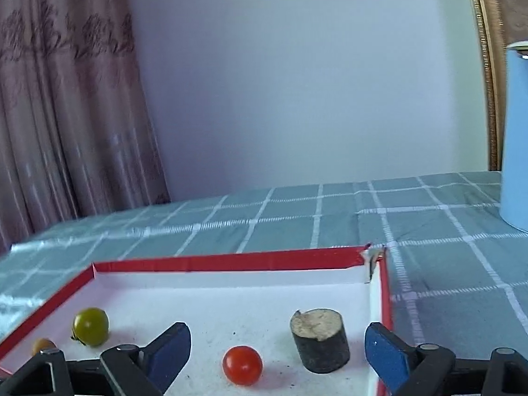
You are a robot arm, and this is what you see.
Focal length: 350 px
Scanning sideways across the image, starting from which edge, right or left, would the green tomato at pixel 91,322 turn up sooner?
Answer: left
Horizontally speaking, is the red cherry tomato at pixel 241,362 between the green tomato at pixel 91,322 and the right edge of the image?
Answer: yes
